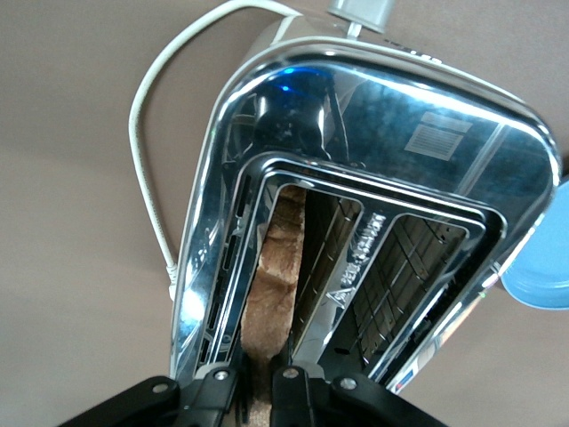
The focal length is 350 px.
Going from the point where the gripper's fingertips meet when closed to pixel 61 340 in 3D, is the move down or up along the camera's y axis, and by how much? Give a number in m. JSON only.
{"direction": "down", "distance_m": 0.103}

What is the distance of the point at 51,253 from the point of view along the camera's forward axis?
37.9cm

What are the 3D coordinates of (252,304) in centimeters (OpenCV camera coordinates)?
(-1.3, 3.2, 12.7)

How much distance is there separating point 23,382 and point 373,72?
647 mm

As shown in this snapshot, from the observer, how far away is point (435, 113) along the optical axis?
0.122 meters

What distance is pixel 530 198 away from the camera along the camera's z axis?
143 millimetres

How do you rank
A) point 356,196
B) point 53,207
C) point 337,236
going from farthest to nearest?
1. point 53,207
2. point 337,236
3. point 356,196

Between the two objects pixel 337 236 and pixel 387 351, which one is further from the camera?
pixel 387 351

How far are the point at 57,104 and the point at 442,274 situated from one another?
326 mm

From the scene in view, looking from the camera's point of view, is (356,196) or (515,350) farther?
(515,350)

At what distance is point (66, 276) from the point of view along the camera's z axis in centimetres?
39.8

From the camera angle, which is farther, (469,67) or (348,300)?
(469,67)

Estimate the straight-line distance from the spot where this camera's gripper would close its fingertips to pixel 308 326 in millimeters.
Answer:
31

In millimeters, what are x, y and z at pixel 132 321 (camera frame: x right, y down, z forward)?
(-201, 135, 442)

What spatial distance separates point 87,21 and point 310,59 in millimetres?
238

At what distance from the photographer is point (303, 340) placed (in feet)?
0.629

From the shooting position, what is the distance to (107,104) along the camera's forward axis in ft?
0.966

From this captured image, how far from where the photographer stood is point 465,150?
12.9 centimetres

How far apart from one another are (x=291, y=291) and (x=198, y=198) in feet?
0.179

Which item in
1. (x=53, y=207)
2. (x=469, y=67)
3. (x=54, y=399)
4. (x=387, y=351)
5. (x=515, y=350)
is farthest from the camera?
(x=54, y=399)

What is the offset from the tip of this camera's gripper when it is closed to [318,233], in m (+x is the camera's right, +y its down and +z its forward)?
(0.026, -0.054, 0.010)

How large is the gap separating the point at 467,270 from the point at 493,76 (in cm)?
21.2

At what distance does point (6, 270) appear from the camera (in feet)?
1.283

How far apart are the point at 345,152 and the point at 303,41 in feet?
0.136

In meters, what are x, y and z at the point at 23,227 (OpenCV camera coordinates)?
(-0.278, 0.010, 0.360)

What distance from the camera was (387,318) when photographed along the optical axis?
0.203m

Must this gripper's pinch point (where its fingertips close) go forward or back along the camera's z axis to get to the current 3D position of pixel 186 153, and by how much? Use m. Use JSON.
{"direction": "forward", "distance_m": 0.158}
